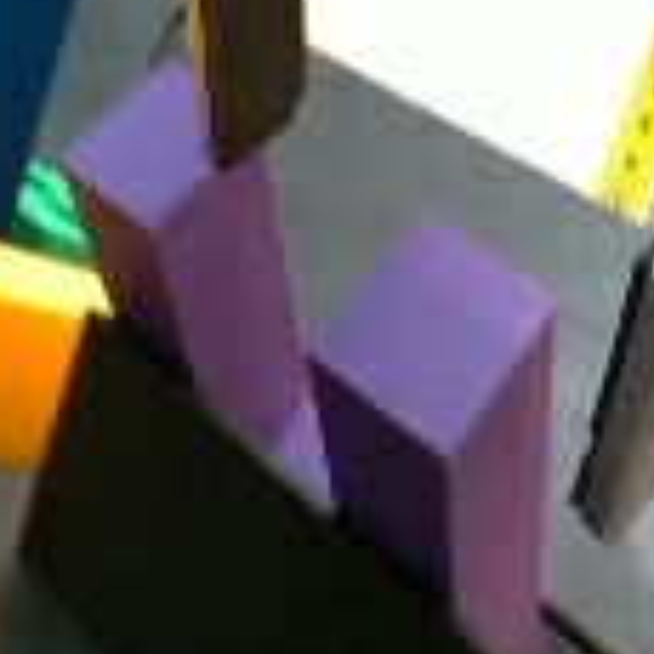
(1) Between the point at (344, 287) and the point at (167, 116), which is at greater depth?
Solution: The point at (344, 287)
(2) I need to know which of the point at (196, 264) and the point at (537, 400) is farther from the camera.
Solution: The point at (196, 264)
(3) I'm trying to figure out if the point at (599, 122) or the point at (190, 617) is closer to the camera. Which?
Solution: The point at (190, 617)
(4) Please compute the straight-line distance between the point at (167, 116) and the point at (440, 469). (Unit: centimeters) No need to be exact.
Solution: 9 cm
